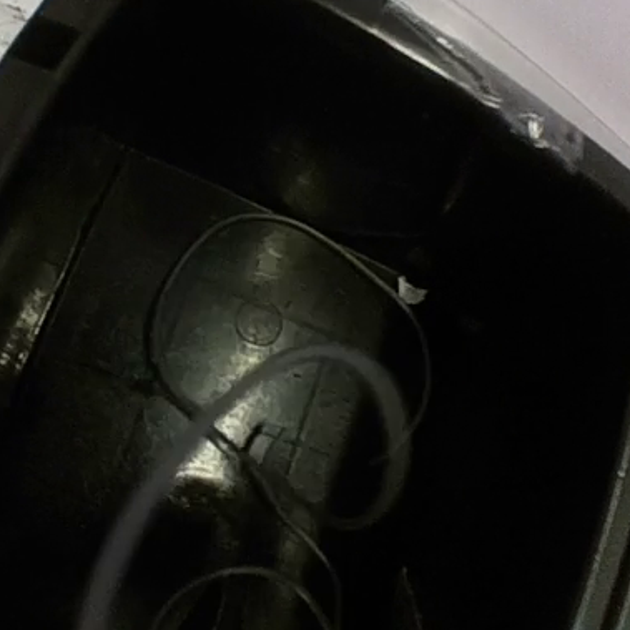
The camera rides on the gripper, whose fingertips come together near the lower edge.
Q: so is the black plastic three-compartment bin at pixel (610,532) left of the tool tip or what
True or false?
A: False
